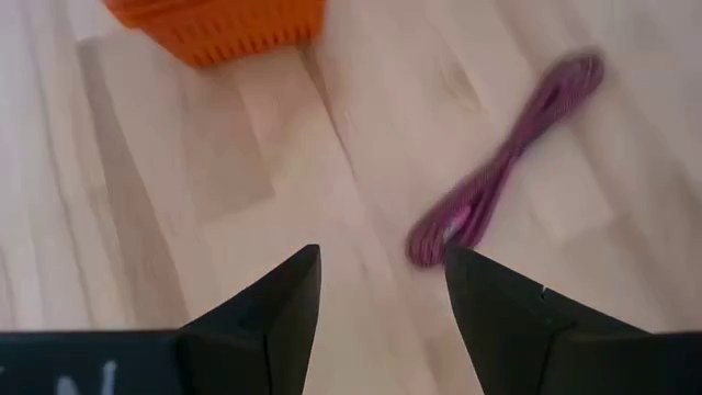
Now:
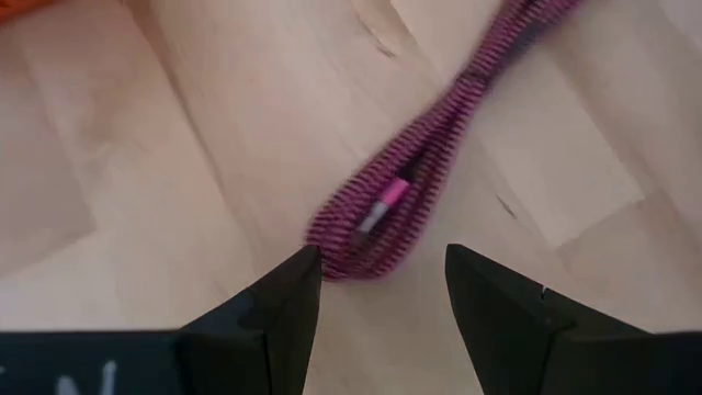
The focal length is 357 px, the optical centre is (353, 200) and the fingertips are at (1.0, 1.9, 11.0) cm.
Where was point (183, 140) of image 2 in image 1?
[334, 151]
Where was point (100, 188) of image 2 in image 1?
[280, 173]
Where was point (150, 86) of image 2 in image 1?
[315, 113]
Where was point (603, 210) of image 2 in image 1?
[590, 226]
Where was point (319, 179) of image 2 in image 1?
[421, 190]
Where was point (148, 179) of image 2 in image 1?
[310, 172]
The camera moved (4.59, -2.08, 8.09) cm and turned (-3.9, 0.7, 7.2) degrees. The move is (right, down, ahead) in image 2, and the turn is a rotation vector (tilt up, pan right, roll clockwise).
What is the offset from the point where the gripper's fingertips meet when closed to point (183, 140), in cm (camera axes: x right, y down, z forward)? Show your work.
Match in image 1: (334, 151)
Lens distortion: small
Without the rotation = (334, 151) rotated by (3.9, -0.7, -7.2) degrees = (322, 129)
Disparity in x = 322 − 183 = 139 px
Pixels from centre = 322 − 353 = -31 px
Depth = (focal length × move right − pixels from centre × move ahead) ÷ disparity = (357 × 4.59 − (-31) × 8.09) ÷ 139 = (1638.63 − (-250.79)) ÷ 139 = 1889.42 ÷ 139 = 13.6 cm
Right of the camera = (x − centre x) × depth ÷ focal length = (183 − 353) × 13.6 ÷ 357 = -6.5 cm
Down from the camera = (y − centre y) × depth ÷ focal length = (140 − 200) × 13.6 ÷ 357 = -2.3 cm
Offset = (right, down, depth) − fingertips = (-6.5, -2.3, 13.6) − (1.0, 1.9, 11.0) = (-7.5, -4.2, 2.6) cm
Between the fingers? no
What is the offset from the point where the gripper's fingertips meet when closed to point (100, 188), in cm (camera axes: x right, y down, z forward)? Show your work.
Match in image 1: (280, 173)
Lens distortion: small
Without the rotation = (280, 173) rotated by (3.9, -0.7, -7.2) degrees = (271, 158)
Disparity in x = 271 − 100 = 171 px
Pixels from centre = 271 − 353 = -82 px
Depth = (focal length × move right − pixels from centre × move ahead) ÷ disparity = (357 × 4.59 − (-82) × 8.09) ÷ 171 = (1638.63 − (-663.38)) ÷ 171 = 2302.01 ÷ 171 = 13.5 cm
Right of the camera = (x − centre x) × depth ÷ focal length = (100 − 353) × 13.5 ÷ 357 = -9.6 cm
Down from the camera = (y − centre y) × depth ÷ focal length = (188 − 200) × 13.5 ÷ 357 = -0.5 cm
Offset = (right, down, depth) − fingertips = (-9.6, -0.5, 13.5) − (1.0, 1.9, 11.0) = (-10.6, -2.4, 2.5) cm
Between the fingers? no
